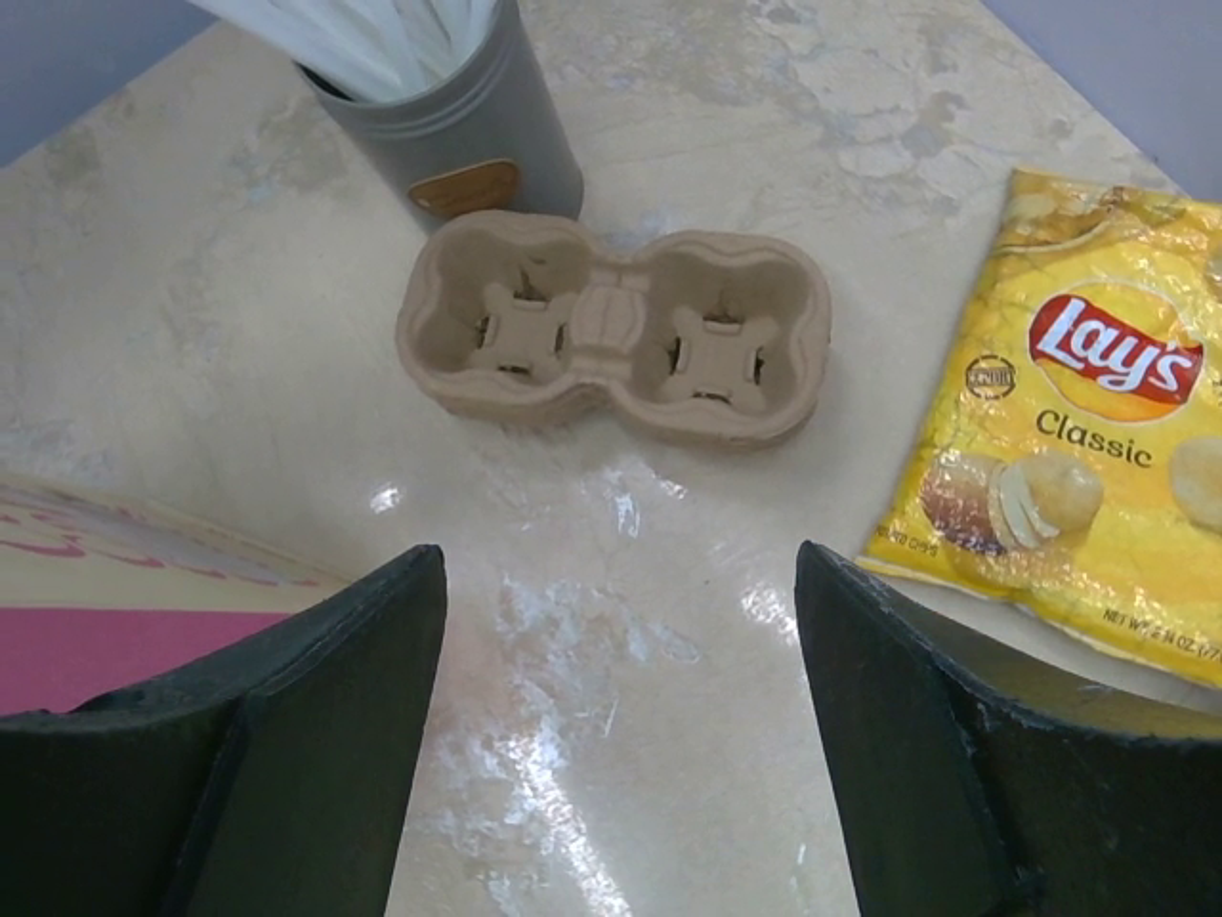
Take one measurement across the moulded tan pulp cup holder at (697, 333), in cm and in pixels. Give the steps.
Actual size ≈ 21.1 cm
Edge pixels: (403, 308), (825, 350)
Size in the image = √((825 − 403)² + (350 − 308)²) = 424 px
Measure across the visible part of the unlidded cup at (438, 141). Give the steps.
Actual size ≈ 9.7 cm
Edge pixels: (373, 164), (552, 103)
Size in the image = √((552 − 373)² + (164 − 103)²) = 189 px
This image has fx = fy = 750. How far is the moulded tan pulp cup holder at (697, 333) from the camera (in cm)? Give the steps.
Depth = focal length × actual size ÷ size in the image = 750 × 21.1 ÷ 424 = 37.3 cm
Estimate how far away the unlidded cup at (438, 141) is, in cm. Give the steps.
Depth = focal length × actual size ÷ size in the image = 750 × 9.7 ÷ 189 = 38.5 cm
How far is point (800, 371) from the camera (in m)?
0.351
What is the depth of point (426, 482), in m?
0.443
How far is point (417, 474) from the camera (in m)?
0.445
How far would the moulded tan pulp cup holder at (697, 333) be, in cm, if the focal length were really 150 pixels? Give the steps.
Depth = focal length × actual size ÷ size in the image = 150 × 21.1 ÷ 424 = 7.5 cm
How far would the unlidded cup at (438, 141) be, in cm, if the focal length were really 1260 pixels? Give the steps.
Depth = focal length × actual size ÷ size in the image = 1260 × 9.7 ÷ 189 = 64.7 cm
